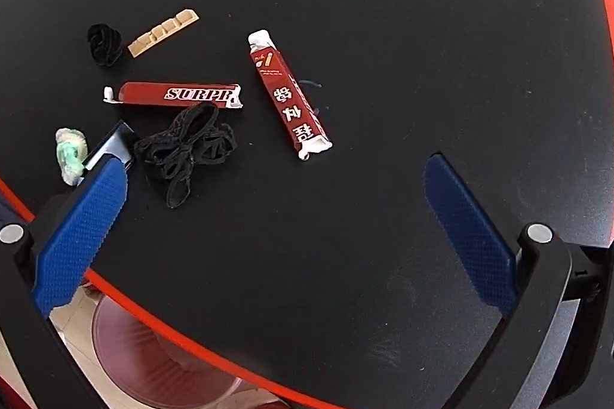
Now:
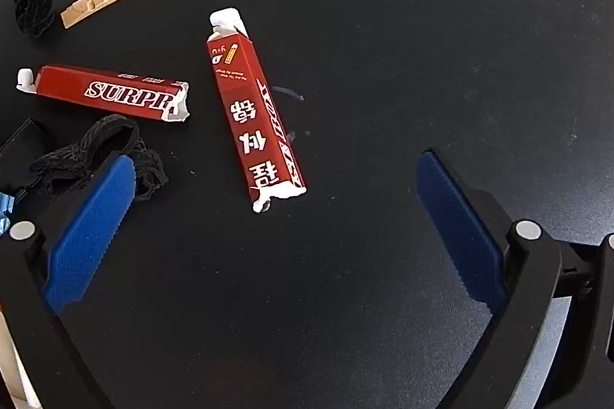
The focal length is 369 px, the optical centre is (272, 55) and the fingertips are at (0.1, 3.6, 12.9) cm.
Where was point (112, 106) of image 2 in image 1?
[188, 103]
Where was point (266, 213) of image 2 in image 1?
[308, 161]
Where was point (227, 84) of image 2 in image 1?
[268, 78]
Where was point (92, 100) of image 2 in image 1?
[172, 101]
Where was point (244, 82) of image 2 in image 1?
[280, 76]
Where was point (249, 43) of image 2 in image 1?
[279, 53]
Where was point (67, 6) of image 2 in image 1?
[132, 40]
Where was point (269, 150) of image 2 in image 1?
[304, 117]
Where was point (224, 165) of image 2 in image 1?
[273, 134]
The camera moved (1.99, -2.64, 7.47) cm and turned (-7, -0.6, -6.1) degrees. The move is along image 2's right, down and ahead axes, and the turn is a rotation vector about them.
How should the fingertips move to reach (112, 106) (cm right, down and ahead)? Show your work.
Same point in image 1: (188, 103)
Lens distortion: too large to triangulate
Estimated depth ≈ 15.4 cm
Right of the camera ≈ -7.2 cm
Down from the camera ≈ 2.3 cm
From the fingertips = (right, down, depth) - fingertips = (-7.2, 2.3, 15.4) - (0.1, 3.6, 12.9) = (-7.3, -1.3, 2.5) cm
Is that point where the fingertips would close? no
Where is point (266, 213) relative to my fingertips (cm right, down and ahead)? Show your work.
Same point in image 1: (308, 161)
Lens distortion: small
With the camera's turn undone = (308, 161) rotated by (7, 0.6, 6.1) degrees = (302, 117)
Shift in y = 117 - 213 = -96 px
Pixels from centre = 117 - 55 = 62 px
Depth = (focal length * move down - pixels from centre * move ahead) / shift = (369 * (-2.64) - 62 * 7.47) / (-96) = (-974.16 - 463.14) / (-96) = -1437.3 / (-96) = 15.0 cm
Right of the camera ≈ -0.2 cm
Down from the camera ≈ 6.9 cm
From the fingertips = (right, down, depth) - fingertips = (-0.2, 6.9, 15.0) - (0.1, 3.6, 12.9) = (-0.3, 3.3, 2.1) cm
Is that point where the fingertips would close? no
